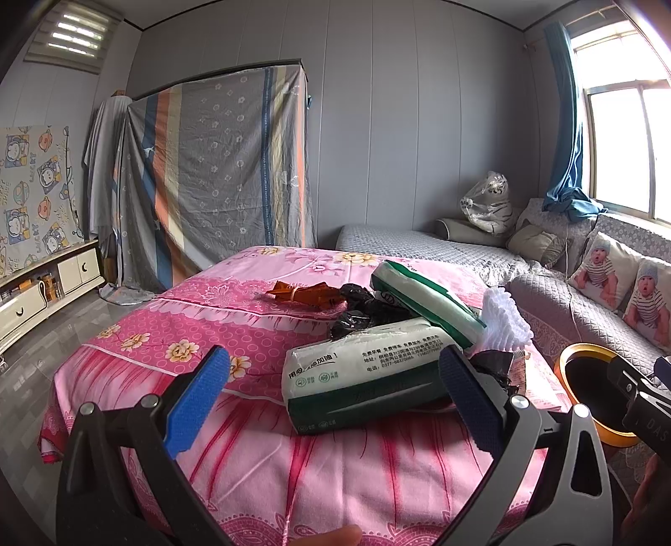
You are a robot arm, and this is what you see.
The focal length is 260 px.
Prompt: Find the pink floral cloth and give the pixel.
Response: [235, 462]

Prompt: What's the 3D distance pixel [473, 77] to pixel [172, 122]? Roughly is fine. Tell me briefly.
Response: Going straight from pixel [473, 77] to pixel [172, 122] covers 101 inches.

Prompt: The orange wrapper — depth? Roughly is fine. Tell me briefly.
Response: The orange wrapper sits 18 inches from the camera.

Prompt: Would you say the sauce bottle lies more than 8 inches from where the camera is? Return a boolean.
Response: The camera can't see the sauce bottle from here.

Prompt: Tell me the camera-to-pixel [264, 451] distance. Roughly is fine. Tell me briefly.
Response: In this image, the depth of pixel [264, 451] is roughly 7 inches.

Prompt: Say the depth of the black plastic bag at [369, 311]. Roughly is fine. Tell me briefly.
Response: The black plastic bag at [369, 311] appears at a camera distance of 12 inches.

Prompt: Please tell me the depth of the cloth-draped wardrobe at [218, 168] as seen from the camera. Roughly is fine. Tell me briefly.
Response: The range from the camera to the cloth-draped wardrobe at [218, 168] is 58 inches.

